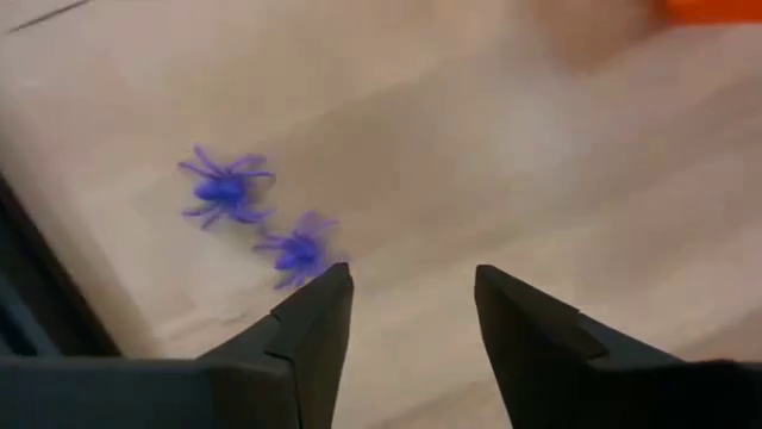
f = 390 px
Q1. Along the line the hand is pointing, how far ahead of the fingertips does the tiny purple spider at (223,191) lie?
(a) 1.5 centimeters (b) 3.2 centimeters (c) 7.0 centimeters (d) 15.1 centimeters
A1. b

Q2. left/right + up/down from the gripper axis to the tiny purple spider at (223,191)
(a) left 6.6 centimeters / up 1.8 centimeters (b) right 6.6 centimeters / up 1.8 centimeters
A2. a

